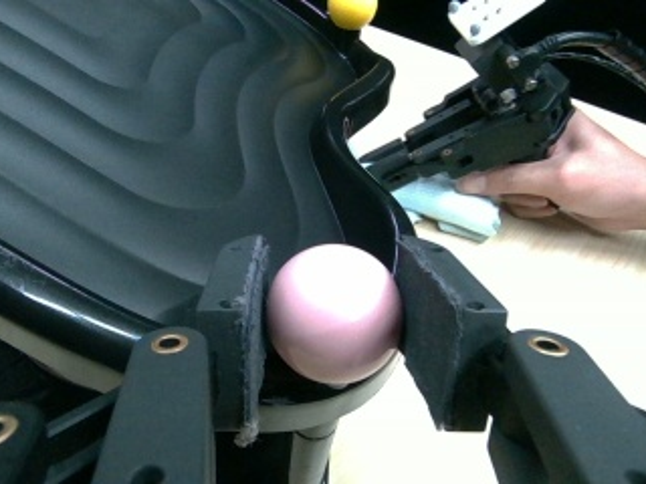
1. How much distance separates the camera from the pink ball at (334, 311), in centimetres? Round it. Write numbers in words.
nine centimetres
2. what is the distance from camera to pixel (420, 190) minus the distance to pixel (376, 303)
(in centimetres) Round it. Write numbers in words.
twenty-three centimetres
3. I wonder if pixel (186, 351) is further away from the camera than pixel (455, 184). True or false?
false
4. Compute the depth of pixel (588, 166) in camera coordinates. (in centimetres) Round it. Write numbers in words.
twenty-nine centimetres
